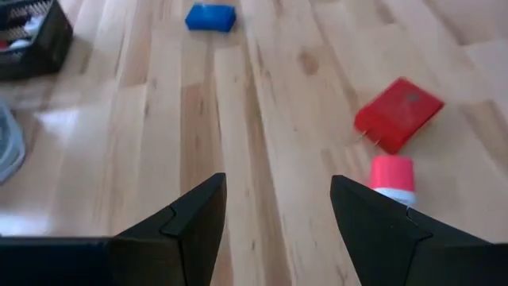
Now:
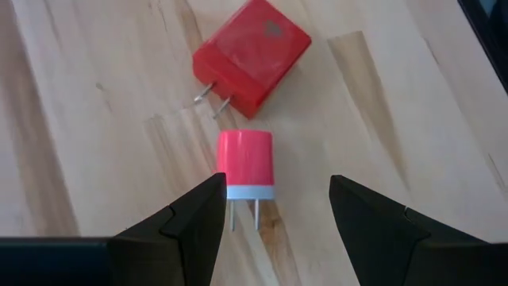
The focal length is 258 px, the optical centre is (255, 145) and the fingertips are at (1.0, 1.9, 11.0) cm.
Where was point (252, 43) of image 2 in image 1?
[397, 106]
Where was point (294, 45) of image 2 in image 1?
[428, 107]
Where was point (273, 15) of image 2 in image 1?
[411, 88]
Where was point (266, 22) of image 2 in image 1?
[406, 93]
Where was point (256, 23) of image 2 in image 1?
[399, 94]
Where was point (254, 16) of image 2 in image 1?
[398, 90]
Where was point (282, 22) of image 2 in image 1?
[419, 93]
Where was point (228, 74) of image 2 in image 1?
[380, 124]
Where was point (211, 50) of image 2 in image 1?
[367, 110]
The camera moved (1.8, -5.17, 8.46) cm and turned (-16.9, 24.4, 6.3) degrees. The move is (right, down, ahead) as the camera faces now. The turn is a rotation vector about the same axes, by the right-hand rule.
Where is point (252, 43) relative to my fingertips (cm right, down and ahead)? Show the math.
Same point in image 1: (397, 106)
Lens distortion: small
Without the rotation = (397, 106) rotated by (16.9, -24.4, -6.3) degrees = (272, 22)
Shift in y = 22 - 43 = -21 px
Pixels from centre = 22 - 145 = -123 px
Depth = (focal length * move down - pixels from centre * move ahead) / shift = (258 * (-5.17) - (-123) * 8.46) / (-21) = (-1333.86 - (-1040.58)) / (-21) = -293.28 / (-21) = 14.0 cm
Right of the camera = (x - centre x) * depth / focal length = (252 - 255) * 14.0 / 258 = -0.2 cm
Down from the camera = (y - centre y) * depth / focal length = (43 - 145) * 14.0 / 258 = -5.5 cm
From the fingertips = (right, down, depth) - fingertips = (-0.2, -5.5, 14.0) - (1.0, 1.9, 11.0) = (-1.2, -7.4, 3.0) cm
Would the fingertips close on that exact spot? no
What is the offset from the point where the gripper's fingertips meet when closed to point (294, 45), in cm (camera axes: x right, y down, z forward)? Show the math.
Same point in image 1: (428, 107)
Lens distortion: small
Without the rotation = (428, 107) rotated by (16.9, -24.4, -6.3) degrees = (297, 24)
Shift in y = 24 - 45 = -21 px
Pixels from centre = 24 - 145 = -121 px
Depth = (focal length * move down - pixels from centre * move ahead) / shift = (258 * (-5.17) - (-121) * 8.46) / (-21) = (-1333.86 - (-1023.66)) / (-21) = -310.2 / (-21) = 14.8 cm
Right of the camera = (x - centre x) * depth / focal length = (294 - 255) * 14.8 / 258 = 2.2 cm
Down from the camera = (y - centre y) * depth / focal length = (45 - 145) * 14.8 / 258 = -5.7 cm
From the fingertips = (right, down, depth) - fingertips = (2.2, -5.7, 14.8) - (1.0, 1.9, 11.0) = (1.2, -7.6, 3.8) cm
Would the fingertips close on that exact spot? no
